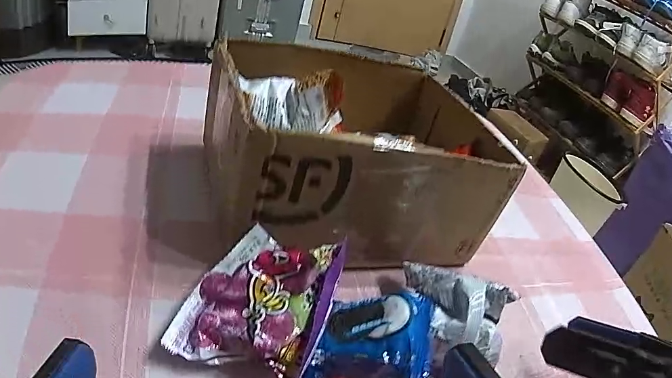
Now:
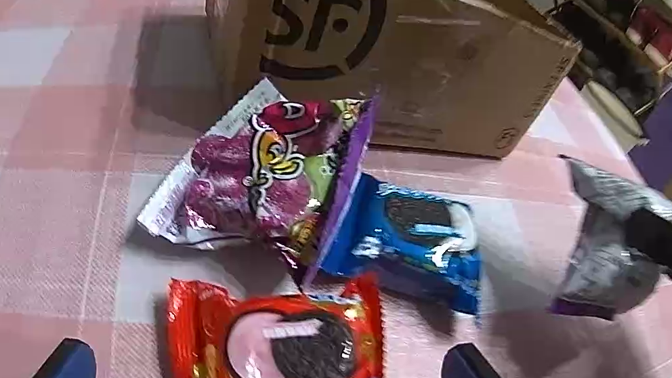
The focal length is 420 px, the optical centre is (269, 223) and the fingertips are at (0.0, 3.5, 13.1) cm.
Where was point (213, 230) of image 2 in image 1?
[220, 350]
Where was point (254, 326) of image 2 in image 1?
out of view
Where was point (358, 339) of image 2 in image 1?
out of view
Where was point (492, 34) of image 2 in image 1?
[444, 173]
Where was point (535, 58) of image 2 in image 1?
[485, 183]
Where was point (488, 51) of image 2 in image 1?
[441, 186]
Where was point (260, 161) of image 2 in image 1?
[255, 299]
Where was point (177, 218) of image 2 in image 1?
[191, 340]
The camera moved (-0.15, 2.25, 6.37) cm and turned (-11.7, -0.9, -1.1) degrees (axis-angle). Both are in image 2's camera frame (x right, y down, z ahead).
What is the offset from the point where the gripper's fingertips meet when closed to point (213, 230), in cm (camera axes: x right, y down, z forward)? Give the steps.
In image 1: (220, 350)
Lens distortion: too large to triangulate
Depth: about 20.4 cm
Right of the camera = (x - centre x) * depth / focal length = (213 - 269) * 20.4 / 420 = -2.7 cm
Down from the camera = (y - centre y) * depth / focal length = (230 - 223) * 20.4 / 420 = 0.3 cm
From the fingertips = (right, down, depth) - fingertips = (-2.7, 0.3, 20.4) - (0.0, 3.5, 13.1) = (-2.7, -3.2, 7.3) cm
If I closed now, would that point be between the fingertips? no
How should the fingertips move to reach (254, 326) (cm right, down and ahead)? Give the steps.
In image 1: out of view, so can't triangulate
Depth: about 16.3 cm
Right of the camera = (x - centre x) * depth / focal length = (254 - 269) * 16.3 / 420 = -0.6 cm
Down from the camera = (y - centre y) * depth / focal length = (326 - 223) * 16.3 / 420 = 4.0 cm
From the fingertips = (right, down, depth) - fingertips = (-0.6, 4.0, 16.3) - (0.0, 3.5, 13.1) = (-0.6, 0.5, 3.2) cm
If I closed now, would that point be between the fingertips? no
